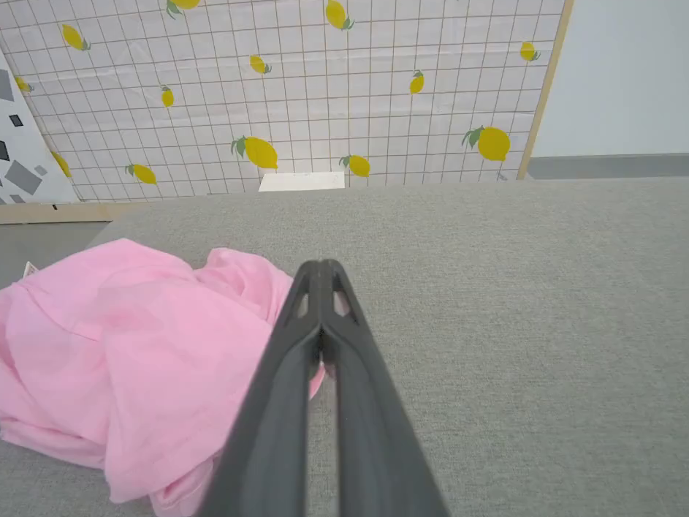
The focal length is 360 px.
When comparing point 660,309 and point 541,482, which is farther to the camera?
point 660,309

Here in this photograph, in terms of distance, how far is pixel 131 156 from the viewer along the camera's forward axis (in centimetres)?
84.7

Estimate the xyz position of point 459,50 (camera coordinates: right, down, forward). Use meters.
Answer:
(0.228, -0.419, 0.732)

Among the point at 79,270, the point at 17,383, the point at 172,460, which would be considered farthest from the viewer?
the point at 79,270

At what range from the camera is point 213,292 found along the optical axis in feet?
0.725

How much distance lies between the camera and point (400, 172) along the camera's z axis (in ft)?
2.960

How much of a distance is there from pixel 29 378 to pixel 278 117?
0.733 meters

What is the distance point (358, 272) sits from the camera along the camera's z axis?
0.306 metres

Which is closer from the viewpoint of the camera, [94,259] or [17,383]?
[17,383]

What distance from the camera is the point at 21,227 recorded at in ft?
3.177

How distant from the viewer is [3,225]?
3.201 feet

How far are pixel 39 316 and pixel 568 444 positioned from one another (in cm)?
33.6

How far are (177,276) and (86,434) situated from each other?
0.104 m

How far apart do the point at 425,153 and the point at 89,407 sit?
0.834 m

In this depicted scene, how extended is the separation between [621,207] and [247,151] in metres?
0.729

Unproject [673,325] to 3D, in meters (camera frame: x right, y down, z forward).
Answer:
(0.222, 0.046, 0.261)

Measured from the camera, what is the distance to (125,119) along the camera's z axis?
0.788 meters

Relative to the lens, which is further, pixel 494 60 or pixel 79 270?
pixel 494 60

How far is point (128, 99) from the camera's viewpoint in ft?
2.486

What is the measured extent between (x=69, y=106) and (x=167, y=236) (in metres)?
0.689

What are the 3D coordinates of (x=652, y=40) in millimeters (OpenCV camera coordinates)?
(731, -518, 879)

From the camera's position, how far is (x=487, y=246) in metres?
0.328

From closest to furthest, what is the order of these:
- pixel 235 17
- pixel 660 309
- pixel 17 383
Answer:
pixel 17 383 → pixel 660 309 → pixel 235 17
